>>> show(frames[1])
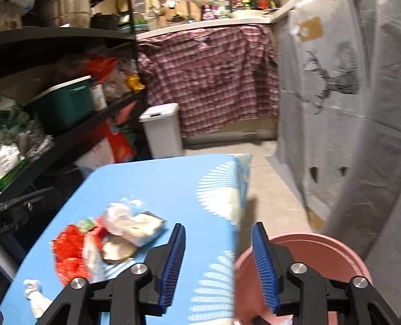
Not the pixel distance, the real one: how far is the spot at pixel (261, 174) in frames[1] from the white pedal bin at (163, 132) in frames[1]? ~58.1 cm
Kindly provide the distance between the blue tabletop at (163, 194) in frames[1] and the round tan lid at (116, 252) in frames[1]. ~18.9 cm
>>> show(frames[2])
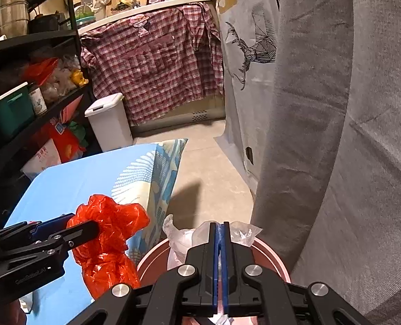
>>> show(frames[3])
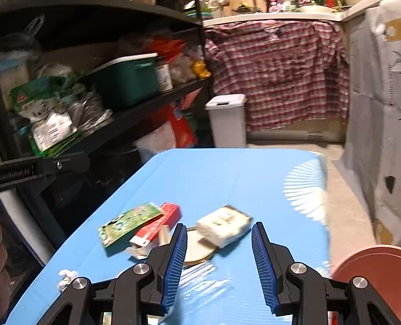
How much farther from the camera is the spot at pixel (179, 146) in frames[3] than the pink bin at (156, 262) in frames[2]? 64.7 cm
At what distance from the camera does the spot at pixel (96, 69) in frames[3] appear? ~58.0 cm
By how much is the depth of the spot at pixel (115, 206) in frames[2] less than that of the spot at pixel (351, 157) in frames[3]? 68.4 cm
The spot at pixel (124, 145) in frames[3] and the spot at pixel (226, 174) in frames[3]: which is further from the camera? the spot at pixel (124, 145) in frames[3]
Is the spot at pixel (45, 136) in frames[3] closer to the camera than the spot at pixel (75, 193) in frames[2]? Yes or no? yes
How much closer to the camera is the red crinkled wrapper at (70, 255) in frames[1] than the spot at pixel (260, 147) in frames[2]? 25.9 cm
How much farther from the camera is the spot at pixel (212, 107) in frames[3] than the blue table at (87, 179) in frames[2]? 55.4 cm
